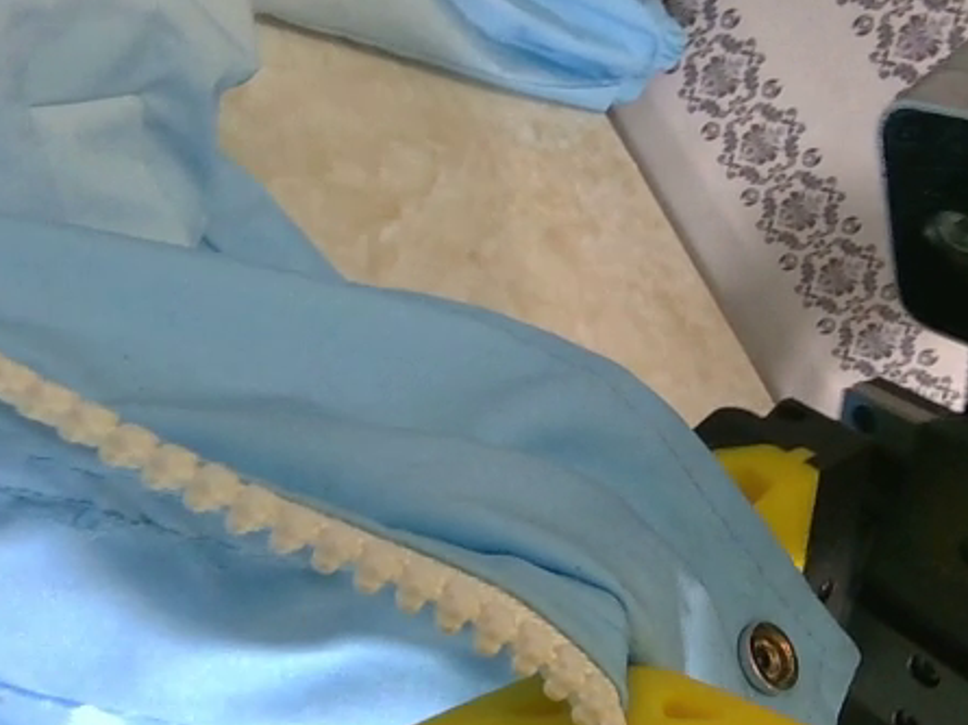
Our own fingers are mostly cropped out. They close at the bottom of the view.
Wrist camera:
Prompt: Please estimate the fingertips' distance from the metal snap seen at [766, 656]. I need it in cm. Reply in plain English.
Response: That's about 2.9cm.

